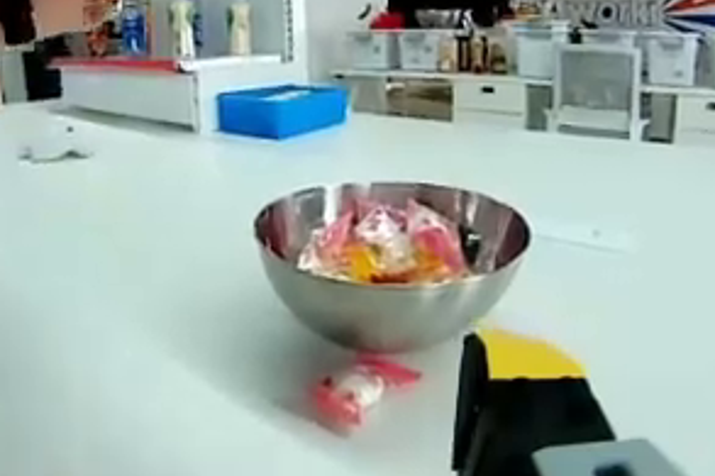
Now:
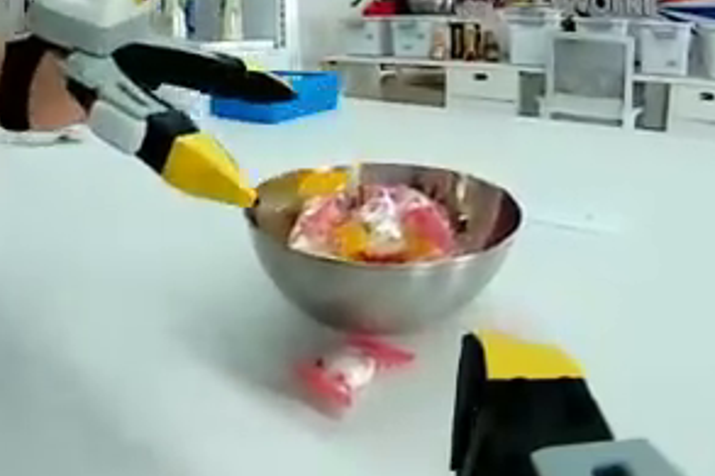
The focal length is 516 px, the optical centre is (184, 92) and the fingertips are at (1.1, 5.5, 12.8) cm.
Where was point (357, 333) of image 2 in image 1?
[365, 352]
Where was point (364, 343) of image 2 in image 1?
[372, 362]
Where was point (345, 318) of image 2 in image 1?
[354, 338]
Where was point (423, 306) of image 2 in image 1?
[432, 325]
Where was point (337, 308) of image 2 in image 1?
[347, 328]
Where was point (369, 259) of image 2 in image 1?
[379, 280]
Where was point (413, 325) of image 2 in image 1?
[421, 344]
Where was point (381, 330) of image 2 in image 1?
[390, 349]
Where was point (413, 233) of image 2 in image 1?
[423, 253]
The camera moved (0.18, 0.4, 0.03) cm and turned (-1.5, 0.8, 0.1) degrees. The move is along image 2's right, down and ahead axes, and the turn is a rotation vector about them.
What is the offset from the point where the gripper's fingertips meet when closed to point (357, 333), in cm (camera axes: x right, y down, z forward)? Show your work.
Match in image 1: (365, 352)
Lens distortion: too large to triangulate
Depth ~ 29.3 cm
Right of the camera ~ 11.2 cm
Down from the camera ~ 15.5 cm
Offset = (right, down, depth) - fingertips = (11.2, 15.5, 29.3) - (1.1, 5.5, 12.8) = (10.1, 10.0, 16.5) cm
Would closing now pinch that exact spot? no
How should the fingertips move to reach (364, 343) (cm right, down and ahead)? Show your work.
Match in image 1: (372, 362)
Lens distortion: too large to triangulate
Depth ~ 29.4 cm
Right of the camera ~ 11.8 cm
Down from the camera ~ 16.4 cm
Offset = (right, down, depth) - fingertips = (11.8, 16.4, 29.4) - (1.1, 5.5, 12.8) = (10.7, 10.9, 16.6) cm
Would closing now pinch that exact spot? no
